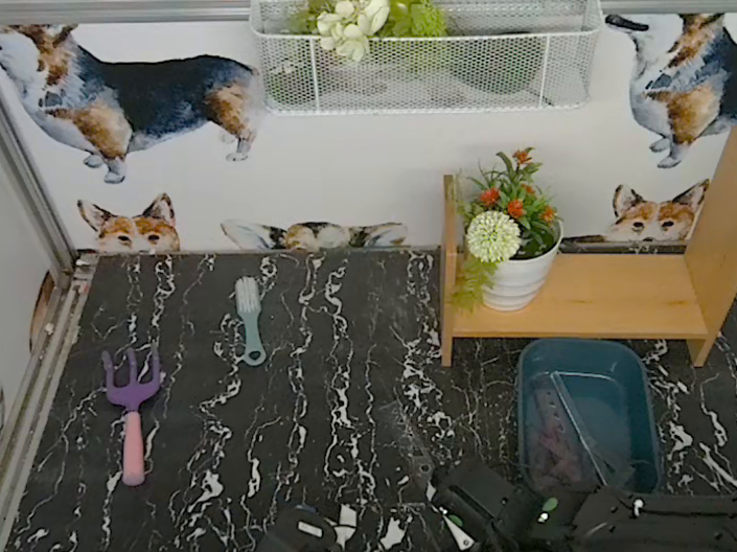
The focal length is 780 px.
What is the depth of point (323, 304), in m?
1.176
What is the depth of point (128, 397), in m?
1.061
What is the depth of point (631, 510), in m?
0.611
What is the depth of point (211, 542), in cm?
93.6
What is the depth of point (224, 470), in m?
1.001
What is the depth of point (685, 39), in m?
1.019
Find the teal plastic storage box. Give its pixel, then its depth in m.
(588, 408), 1.056 m
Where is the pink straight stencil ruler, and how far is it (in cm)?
(560, 457), 99.8 cm
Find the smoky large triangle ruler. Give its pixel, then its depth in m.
(569, 454), 0.998 m
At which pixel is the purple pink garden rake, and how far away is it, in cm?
(134, 455), 99.6 cm
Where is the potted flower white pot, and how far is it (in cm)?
(510, 234), 93.4 cm
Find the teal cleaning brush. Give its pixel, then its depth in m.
(247, 285), 1.181 m
